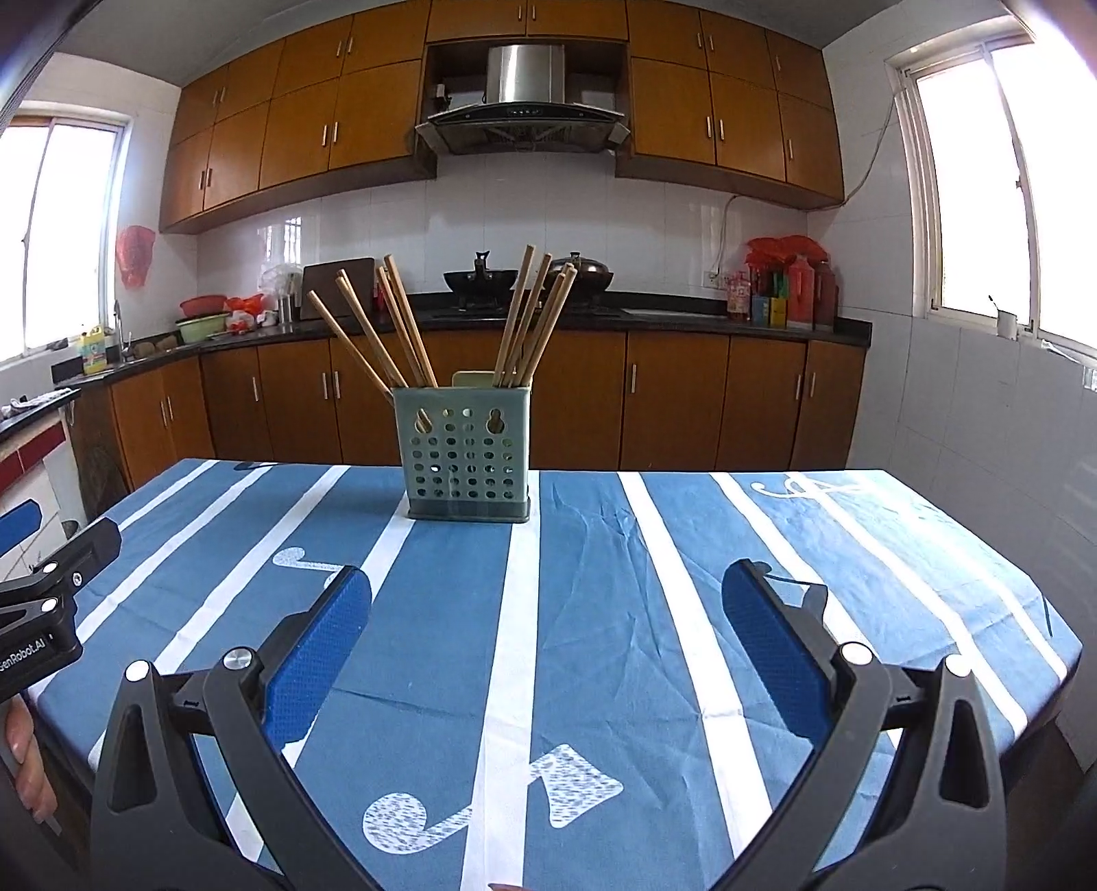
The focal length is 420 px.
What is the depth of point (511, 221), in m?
1.866
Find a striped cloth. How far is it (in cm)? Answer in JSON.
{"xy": [546, 709], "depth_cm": 22.3}
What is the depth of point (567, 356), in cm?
153.5
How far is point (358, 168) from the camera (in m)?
1.452
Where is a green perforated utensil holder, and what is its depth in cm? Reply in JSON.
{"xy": [463, 434], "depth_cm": 40.3}
